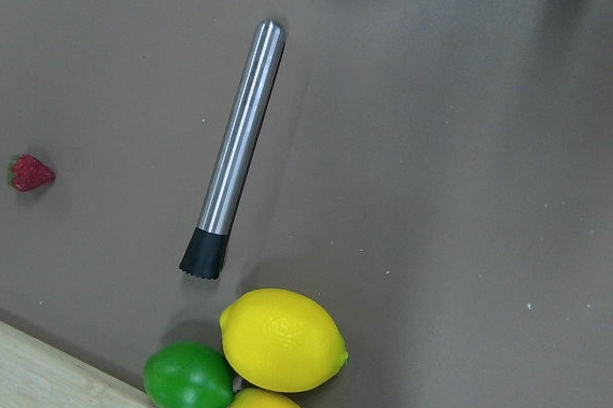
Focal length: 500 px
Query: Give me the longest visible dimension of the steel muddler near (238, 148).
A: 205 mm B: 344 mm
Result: A
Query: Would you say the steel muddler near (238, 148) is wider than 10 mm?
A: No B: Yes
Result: B
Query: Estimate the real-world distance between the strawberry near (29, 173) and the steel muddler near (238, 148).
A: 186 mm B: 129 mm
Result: A
